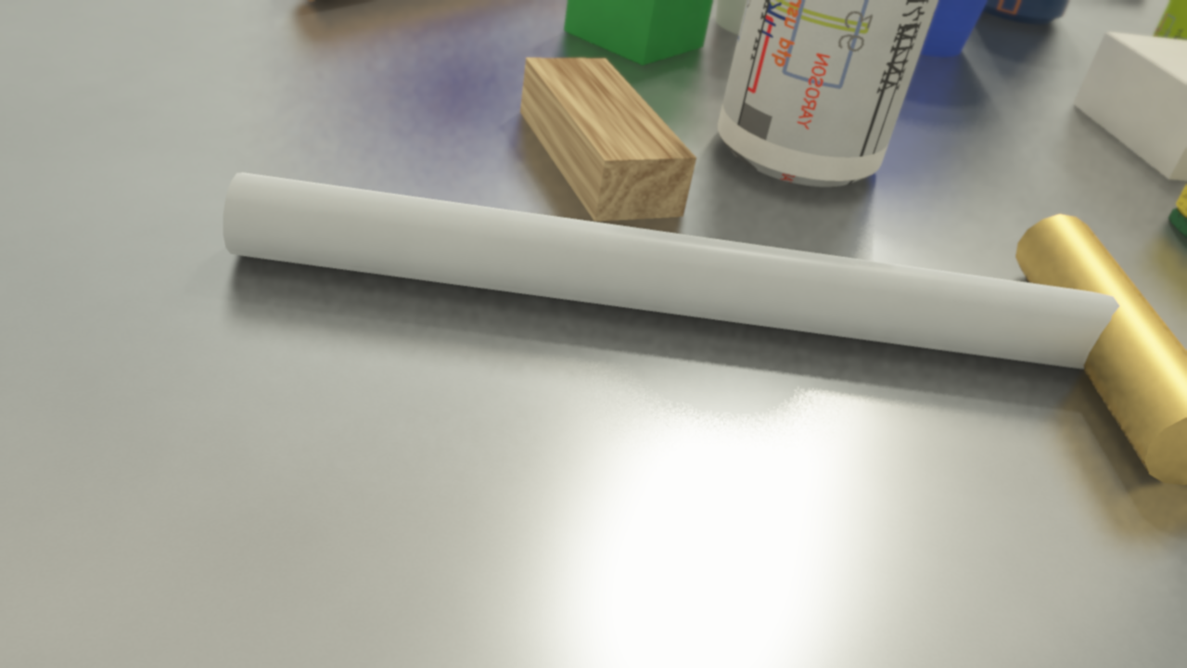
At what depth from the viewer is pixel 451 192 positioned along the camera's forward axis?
1.163 feet

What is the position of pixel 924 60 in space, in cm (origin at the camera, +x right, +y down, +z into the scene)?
(19.0, -15.7, 56.2)

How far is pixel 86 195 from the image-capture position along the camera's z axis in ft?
1.042

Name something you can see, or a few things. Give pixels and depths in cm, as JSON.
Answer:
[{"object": "hammer", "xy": [758, 287], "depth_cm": 29.5}]

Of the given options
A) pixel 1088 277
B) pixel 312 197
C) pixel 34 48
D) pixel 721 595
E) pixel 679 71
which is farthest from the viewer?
pixel 679 71

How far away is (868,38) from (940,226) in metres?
0.081

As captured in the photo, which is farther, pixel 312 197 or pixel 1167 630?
pixel 312 197

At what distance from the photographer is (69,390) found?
244 mm

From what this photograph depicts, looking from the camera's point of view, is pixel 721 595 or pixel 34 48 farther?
pixel 34 48

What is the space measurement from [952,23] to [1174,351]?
32.9cm

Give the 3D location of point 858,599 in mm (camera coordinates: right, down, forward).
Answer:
(61, 61, 226)

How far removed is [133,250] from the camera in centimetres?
29.6

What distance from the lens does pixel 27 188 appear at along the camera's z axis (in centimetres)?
31.5

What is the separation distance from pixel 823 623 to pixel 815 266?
4.63 inches

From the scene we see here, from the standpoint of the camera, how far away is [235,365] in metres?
0.261

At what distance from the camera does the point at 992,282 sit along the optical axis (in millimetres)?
306

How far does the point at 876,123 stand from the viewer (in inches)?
15.25

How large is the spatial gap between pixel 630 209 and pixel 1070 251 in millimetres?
152
